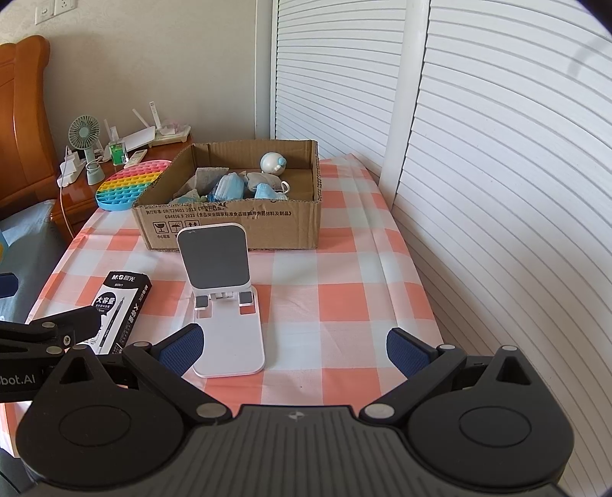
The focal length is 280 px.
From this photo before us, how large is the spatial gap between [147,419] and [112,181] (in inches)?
25.70

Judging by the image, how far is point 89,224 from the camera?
1.435 ft

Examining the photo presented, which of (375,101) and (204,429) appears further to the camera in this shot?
(375,101)

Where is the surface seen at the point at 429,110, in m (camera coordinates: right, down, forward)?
(0.208, -0.236, 0.363)

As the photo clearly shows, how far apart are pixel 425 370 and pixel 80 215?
2.775 ft

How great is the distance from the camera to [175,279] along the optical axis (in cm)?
34.7

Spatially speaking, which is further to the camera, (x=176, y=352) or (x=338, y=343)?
(x=338, y=343)

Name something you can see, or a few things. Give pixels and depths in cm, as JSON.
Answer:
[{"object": "cardboard box", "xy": [280, 231], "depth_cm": 35.9}, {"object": "white phone stand", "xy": [222, 283], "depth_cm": 28.8}, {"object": "round rainbow pop-it mat", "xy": [130, 184], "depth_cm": 51.8}, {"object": "black-and-white pen box", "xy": [119, 306], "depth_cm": 28.4}, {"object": "checked tablecloth", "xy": [344, 291], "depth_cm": 33.5}, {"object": "small blue-and-white plush toy", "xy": [272, 163], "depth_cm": 48.7}]

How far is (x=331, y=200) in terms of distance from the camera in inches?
19.01

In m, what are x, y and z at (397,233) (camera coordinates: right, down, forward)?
(0.159, -0.044, 0.423)

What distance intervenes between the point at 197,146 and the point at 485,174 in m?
0.509

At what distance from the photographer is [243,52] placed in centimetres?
86.5

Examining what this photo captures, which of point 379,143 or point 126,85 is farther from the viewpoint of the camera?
point 126,85

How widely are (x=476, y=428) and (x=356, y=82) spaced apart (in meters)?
0.674

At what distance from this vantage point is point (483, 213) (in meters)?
0.333

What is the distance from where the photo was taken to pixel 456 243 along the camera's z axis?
39.8 centimetres

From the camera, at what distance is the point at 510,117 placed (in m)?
0.242

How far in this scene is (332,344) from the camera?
0.282 meters
